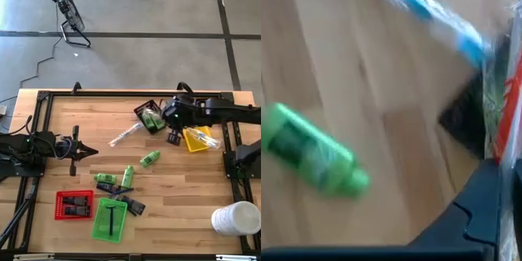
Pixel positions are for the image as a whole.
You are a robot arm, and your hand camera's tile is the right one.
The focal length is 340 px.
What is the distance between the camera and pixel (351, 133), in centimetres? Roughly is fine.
31 cm
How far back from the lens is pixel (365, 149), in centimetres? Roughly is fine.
31 cm
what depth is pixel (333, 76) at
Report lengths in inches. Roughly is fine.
13 in
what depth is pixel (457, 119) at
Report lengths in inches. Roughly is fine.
11 in
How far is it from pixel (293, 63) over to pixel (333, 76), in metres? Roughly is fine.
0.03 m
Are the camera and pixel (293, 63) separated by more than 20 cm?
yes
